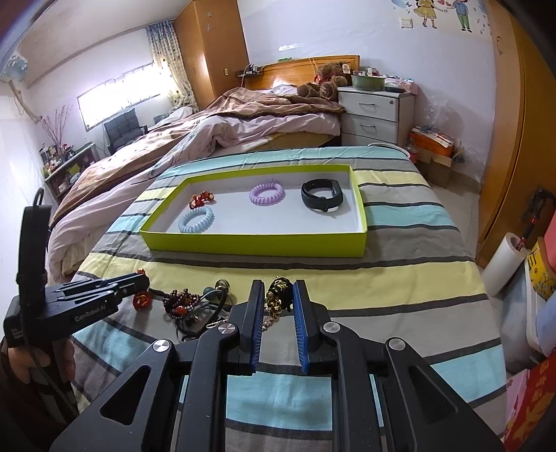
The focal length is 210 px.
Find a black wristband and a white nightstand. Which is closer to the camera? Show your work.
Black wristband: pixel (319, 203), depth ≈ 26.0 cm
White nightstand: pixel (375, 116), depth ≈ 100.2 cm
Comparison: 26.0 < 100.2
Answer: black wristband
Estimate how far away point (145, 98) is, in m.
2.042
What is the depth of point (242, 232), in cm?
26.1
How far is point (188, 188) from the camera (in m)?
0.357
